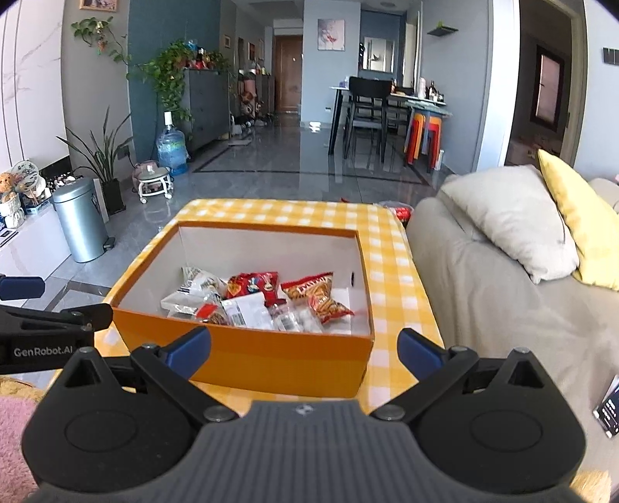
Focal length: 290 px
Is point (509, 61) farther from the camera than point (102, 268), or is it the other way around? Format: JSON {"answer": "point (509, 61)"}
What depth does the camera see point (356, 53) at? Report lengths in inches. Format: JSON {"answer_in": 146.0}
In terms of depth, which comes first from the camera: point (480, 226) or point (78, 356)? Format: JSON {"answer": "point (78, 356)"}
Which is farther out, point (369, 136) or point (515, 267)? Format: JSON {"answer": "point (369, 136)"}
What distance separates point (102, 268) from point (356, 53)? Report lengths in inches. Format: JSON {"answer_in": 179.5}
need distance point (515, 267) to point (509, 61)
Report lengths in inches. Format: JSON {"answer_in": 80.3}
